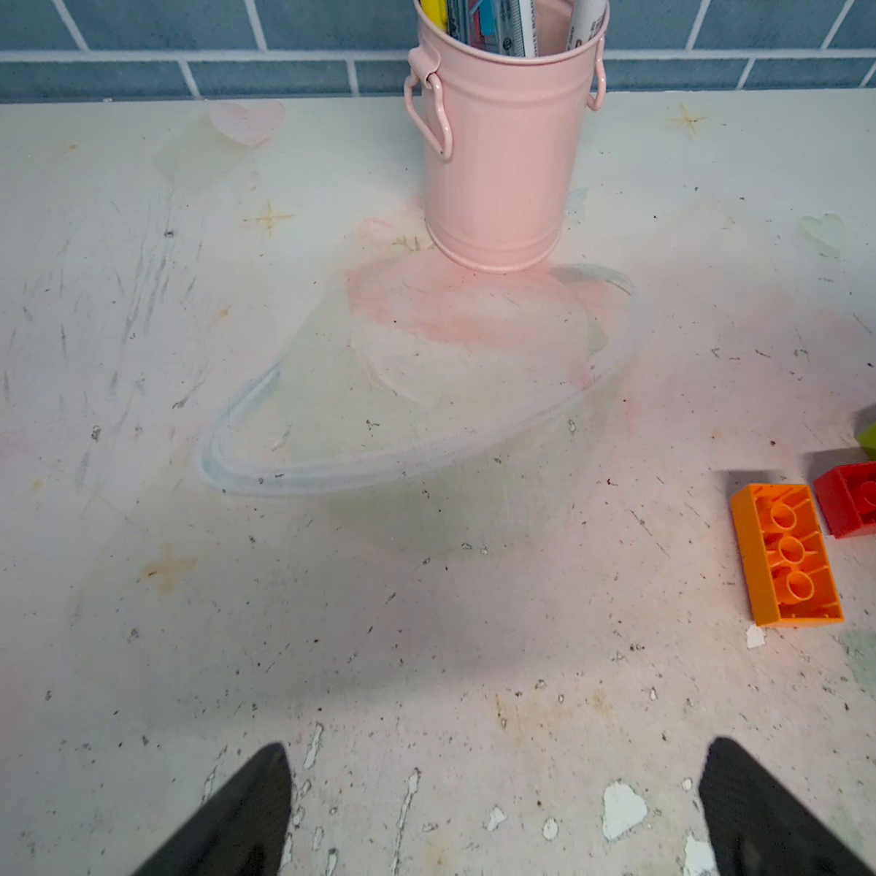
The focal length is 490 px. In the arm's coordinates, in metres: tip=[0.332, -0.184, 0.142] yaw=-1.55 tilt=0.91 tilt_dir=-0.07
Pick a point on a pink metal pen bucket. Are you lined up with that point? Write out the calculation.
Pink metal pen bucket: at (501, 111)
Spot straight below the gripper: (465, 727)
Gap right in the image ≈ 0.007 m
Gap up in the image ≈ 0.247 m
Image right, in the arm's axes = (cos(yaw), sin(yaw)) = (cos(-1.55), sin(-1.55)) = (0.021, -1.000)
Image up, in the arm's axes = (-sin(yaw), cos(yaw)) = (1.000, 0.021)
Move = gap right × image right + gap up × image up = 0.007 × (0.021, -1.000) + 0.247 × (1.000, 0.021) = (0.247, -0.002) m
Goal = tip + move = (0.332, -0.184) + (0.247, -0.002) = (0.579, -0.186) m
Length of the move = √(0.247² + (-0.002)²) = 0.247 m
Lined up (within 0.02 m)? 0.247 ≥ 0.02, so no
